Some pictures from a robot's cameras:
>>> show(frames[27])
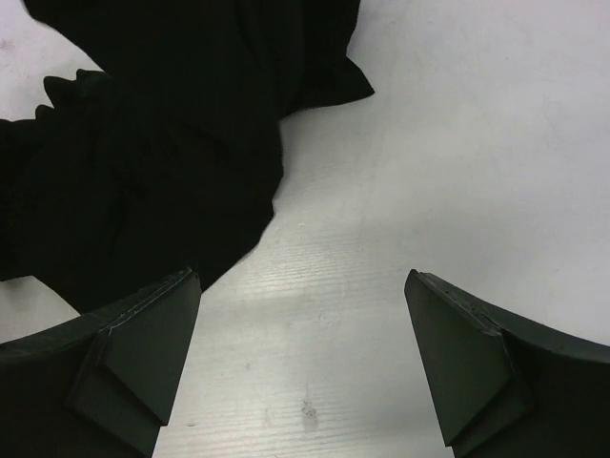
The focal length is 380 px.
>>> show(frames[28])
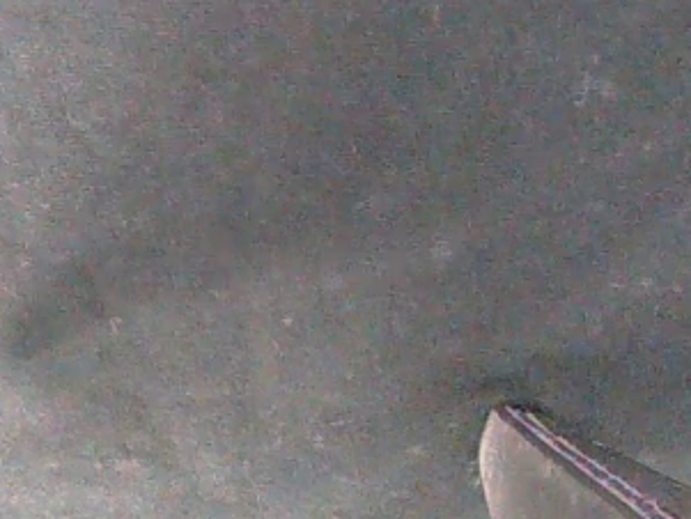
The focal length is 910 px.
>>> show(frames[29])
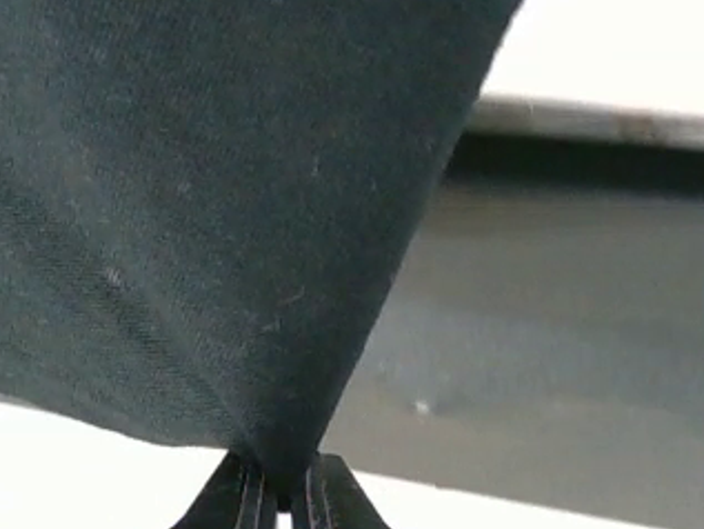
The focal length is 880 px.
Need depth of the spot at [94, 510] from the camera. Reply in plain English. The camera's distance to the spot at [94, 510] comes out to 38.3 cm.
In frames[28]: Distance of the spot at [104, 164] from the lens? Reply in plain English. Along the camera's viewing axis, the spot at [104, 164] is 13.8 cm out.
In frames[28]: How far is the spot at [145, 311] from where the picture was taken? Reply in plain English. The distance between the lens and the spot at [145, 311] is 15.2 cm.
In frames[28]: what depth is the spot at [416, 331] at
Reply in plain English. The spot at [416, 331] appears at a camera distance of 14.8 cm.
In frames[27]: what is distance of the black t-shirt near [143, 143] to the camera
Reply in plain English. The range from the camera to the black t-shirt near [143, 143] is 27.9 cm.
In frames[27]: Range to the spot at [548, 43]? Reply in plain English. The camera depth at the spot at [548, 43] is 28.6 cm.
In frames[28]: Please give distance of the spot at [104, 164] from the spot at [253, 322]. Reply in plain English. The 3D distance between the spot at [104, 164] and the spot at [253, 322] comes to 3.6 cm.
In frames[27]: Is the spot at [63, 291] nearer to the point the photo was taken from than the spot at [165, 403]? no
